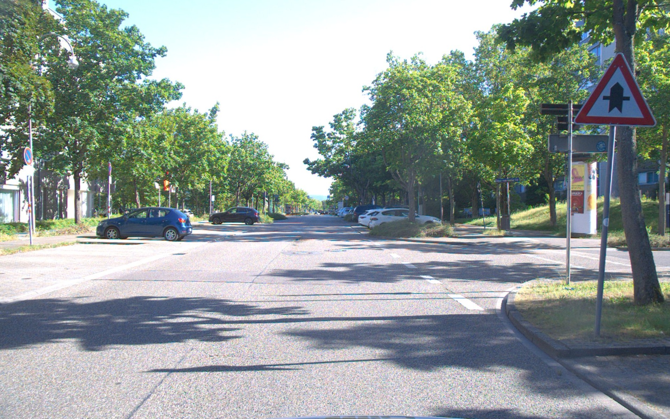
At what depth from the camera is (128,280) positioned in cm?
1188

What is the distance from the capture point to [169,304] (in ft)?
29.1

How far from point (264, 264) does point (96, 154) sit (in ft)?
61.9

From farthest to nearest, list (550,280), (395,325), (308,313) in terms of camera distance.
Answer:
(550,280), (308,313), (395,325)

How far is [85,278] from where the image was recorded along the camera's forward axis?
12.1 meters

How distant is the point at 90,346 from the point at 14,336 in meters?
1.20

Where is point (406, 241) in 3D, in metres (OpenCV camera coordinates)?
(3.23, 1.61, 27.42)

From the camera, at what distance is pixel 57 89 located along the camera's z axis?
1005 inches

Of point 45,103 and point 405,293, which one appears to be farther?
point 45,103

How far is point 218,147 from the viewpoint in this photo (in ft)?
152

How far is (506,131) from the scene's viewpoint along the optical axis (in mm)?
29496

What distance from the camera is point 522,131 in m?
34.0

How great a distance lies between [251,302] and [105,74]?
81.3 ft

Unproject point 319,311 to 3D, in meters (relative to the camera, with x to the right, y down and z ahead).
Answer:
(-0.31, 1.48, 8.31)

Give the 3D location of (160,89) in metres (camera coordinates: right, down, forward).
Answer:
(-8.33, -5.11, 26.04)

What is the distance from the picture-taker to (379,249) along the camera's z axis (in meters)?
21.0

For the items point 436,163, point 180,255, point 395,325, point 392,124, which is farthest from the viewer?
point 436,163

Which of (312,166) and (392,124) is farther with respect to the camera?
(312,166)

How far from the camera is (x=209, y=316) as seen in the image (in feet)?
26.0

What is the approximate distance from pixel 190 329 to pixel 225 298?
2356mm

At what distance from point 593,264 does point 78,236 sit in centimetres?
2119

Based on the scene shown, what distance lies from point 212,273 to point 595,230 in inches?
878

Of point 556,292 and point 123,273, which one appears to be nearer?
point 556,292
